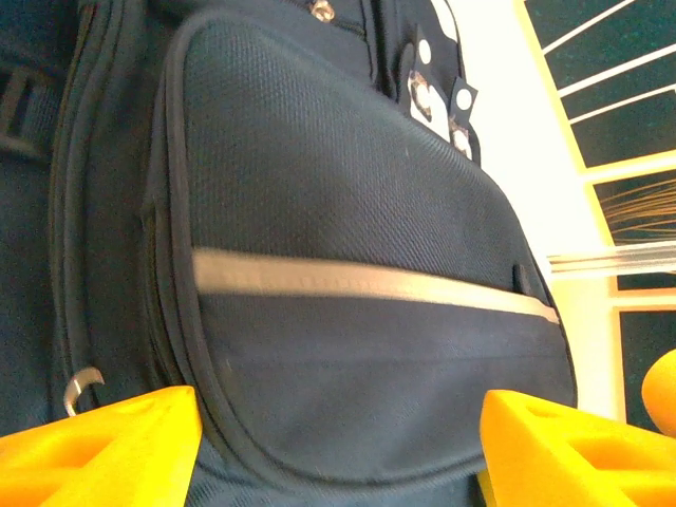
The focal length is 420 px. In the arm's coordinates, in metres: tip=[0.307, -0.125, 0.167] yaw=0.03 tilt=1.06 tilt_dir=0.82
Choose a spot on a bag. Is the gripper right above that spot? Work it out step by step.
Bag: at (273, 243)
Going straight down, the gripper lands at: (283, 400)
Gap right in the picture ≈ -0.001 m
Gap up in the picture ≈ 0.042 m
Picture right, in the arm's axes = (cos(yaw), sin(yaw)) = (cos(0.03), sin(0.03)) = (1.000, 0.030)
Picture up, in the arm's axes = (-sin(yaw), cos(yaw)) = (-0.030, 1.000)
Move = gap right * picture right + gap up * picture up = -0.001 * (1.000, 0.030) + 0.042 * (-0.030, 1.000) = (-0.002, 0.042) m
Target = tip + move = (0.307, -0.125) + (-0.002, 0.042) = (0.305, -0.083) m
Distance to move = sqrt((-0.002)^2 + 0.042^2) = 0.042 m
Lined up (within 0.02 m)? 0.042 >= 0.02, so no
